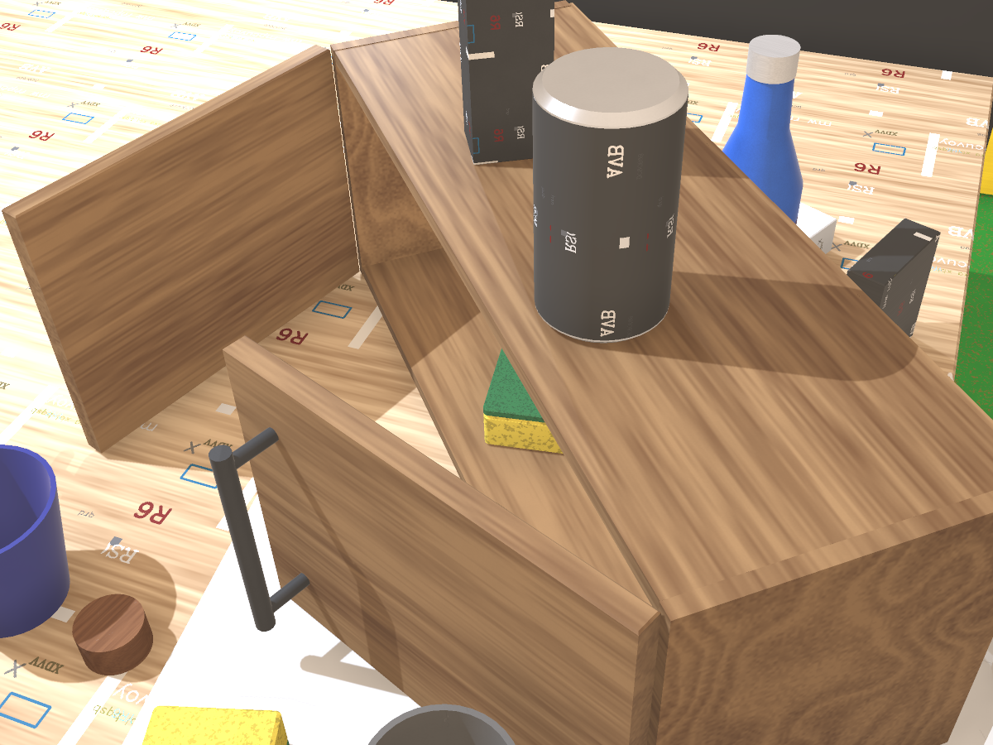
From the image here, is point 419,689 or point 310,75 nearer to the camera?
point 419,689

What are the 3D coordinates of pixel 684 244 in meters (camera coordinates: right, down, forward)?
(0.099, -0.067, 0.607)

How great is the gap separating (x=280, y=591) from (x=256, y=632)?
0.048 m

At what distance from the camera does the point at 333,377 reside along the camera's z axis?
0.827 metres

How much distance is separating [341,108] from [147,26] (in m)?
0.562

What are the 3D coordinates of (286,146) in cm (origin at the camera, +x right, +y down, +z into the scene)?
(-14.3, -15.4, 79.1)

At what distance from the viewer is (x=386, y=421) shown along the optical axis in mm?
791

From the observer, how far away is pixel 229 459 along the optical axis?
1.778ft

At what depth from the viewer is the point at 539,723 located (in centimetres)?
52.7

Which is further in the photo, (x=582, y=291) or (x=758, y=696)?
(x=582, y=291)

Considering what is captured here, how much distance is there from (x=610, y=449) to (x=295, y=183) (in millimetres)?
404

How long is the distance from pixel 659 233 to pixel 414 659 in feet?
0.816

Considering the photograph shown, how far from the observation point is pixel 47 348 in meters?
0.860

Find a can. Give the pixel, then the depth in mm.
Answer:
(606, 190), 488 mm

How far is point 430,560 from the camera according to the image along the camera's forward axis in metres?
0.517

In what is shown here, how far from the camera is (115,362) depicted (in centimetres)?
74.7

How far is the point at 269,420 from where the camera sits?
561mm

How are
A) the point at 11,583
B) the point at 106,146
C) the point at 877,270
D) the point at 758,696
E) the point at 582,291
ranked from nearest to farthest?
the point at 758,696
the point at 582,291
the point at 11,583
the point at 877,270
the point at 106,146
